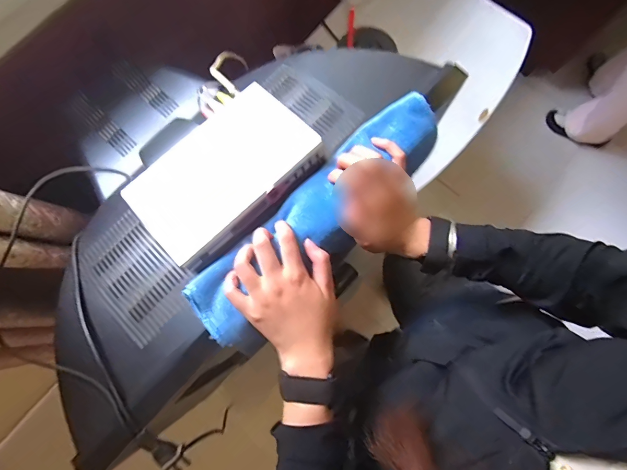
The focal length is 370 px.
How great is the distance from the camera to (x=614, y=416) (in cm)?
20.7

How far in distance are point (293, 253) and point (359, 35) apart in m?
0.786

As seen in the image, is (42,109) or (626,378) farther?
(42,109)

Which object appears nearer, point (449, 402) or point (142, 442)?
point (449, 402)

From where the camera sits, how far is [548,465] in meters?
0.217

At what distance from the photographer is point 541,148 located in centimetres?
145.0

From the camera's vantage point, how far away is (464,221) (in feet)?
5.054

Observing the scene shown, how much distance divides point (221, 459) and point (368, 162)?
1668mm

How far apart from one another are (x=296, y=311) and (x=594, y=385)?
23.1cm

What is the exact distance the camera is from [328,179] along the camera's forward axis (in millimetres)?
396

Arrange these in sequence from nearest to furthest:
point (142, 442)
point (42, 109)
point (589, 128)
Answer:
1. point (142, 442)
2. point (42, 109)
3. point (589, 128)

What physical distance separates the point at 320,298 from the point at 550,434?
8.14 inches

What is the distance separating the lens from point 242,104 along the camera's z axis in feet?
1.427

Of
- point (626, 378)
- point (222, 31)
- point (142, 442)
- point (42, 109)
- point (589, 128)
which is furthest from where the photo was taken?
point (589, 128)

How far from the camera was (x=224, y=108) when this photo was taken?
443 millimetres

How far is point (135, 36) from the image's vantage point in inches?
33.55

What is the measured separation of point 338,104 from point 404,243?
0.614ft

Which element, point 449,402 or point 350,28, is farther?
point 350,28

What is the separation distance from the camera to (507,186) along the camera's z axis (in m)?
1.472

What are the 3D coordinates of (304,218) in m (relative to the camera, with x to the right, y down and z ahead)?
(-0.009, -0.018, 0.389)

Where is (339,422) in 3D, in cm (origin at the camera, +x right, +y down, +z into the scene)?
(2.6, 19.1, 37.3)

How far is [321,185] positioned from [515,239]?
223 mm

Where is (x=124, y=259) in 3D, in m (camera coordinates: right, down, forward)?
(-0.225, 0.029, 0.438)
